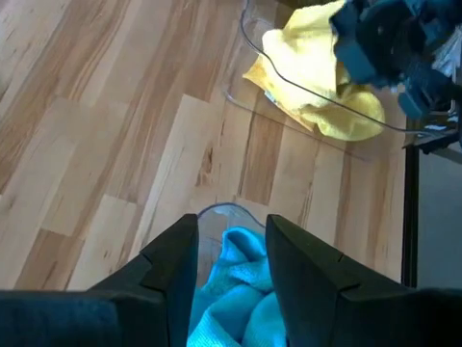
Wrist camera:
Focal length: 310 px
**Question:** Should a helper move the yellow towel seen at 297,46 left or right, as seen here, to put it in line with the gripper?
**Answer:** left

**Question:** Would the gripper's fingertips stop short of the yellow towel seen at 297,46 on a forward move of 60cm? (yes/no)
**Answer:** no

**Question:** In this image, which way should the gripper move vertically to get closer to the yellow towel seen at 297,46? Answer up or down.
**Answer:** up

